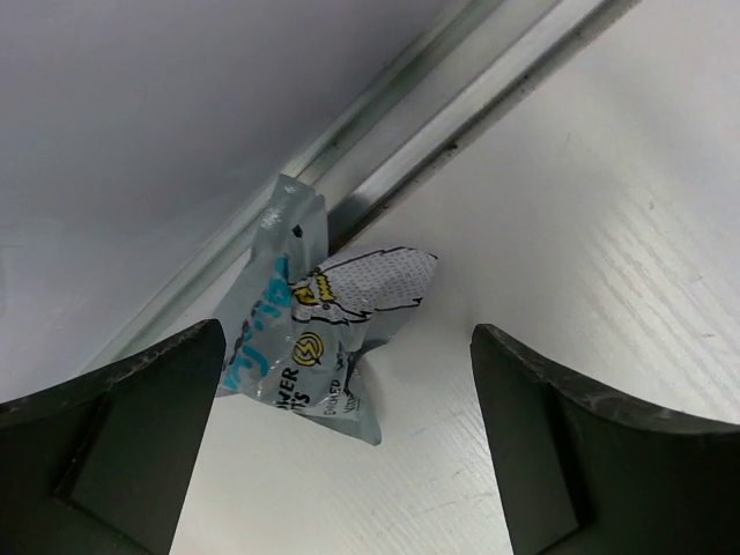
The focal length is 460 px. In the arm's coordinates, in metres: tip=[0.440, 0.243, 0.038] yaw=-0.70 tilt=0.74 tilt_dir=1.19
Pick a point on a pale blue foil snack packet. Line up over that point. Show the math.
Pale blue foil snack packet: pixel (312, 330)
Where the gripper would land: (344, 332)
Gap right in the image ≈ -0.011 m
Gap up in the image ≈ 0.000 m
Image right, in the arm's axes = (cos(yaw), sin(yaw)) = (cos(-0.70), sin(-0.70)) = (0.765, -0.644)
Image up, in the arm's axes = (-sin(yaw), cos(yaw)) = (0.644, 0.765)
Move = gap right × image right + gap up × image up = -0.011 × (0.765, -0.644) + 0.000 × (0.644, 0.765) = (-0.008, 0.007) m
Target = tip + move = (0.440, 0.243) + (-0.008, 0.007) = (0.432, 0.250) m
Distance to move = √((-0.008)² + 0.007²) = 0.011 m
Lined up before moving (within 0.02 m)? 0.011 < 0.02, so yes
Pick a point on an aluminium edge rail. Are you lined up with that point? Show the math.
Aluminium edge rail: pixel (463, 104)
Where the gripper would land: (344, 332)
Gap right in the image ≈ 0.033 m
Gap up in the image ≈ 0.074 m
Image right, in the arm's axes = (cos(yaw), sin(yaw)) = (cos(-0.70), sin(-0.70)) = (0.765, -0.644)
Image up, in the arm's axes = (-sin(yaw), cos(yaw)) = (0.644, 0.765)
Move = gap right × image right + gap up × image up = 0.033 × (0.765, -0.644) + 0.074 × (0.644, 0.765) = (0.073, 0.035) m
Target = tip + move = (0.440, 0.243) + (0.073, 0.035) = (0.513, 0.278) m
Distance to move = √(0.073² + 0.035²) = 0.081 m
Lined up (within 0.02 m)? 0.081 ≥ 0.02, so no
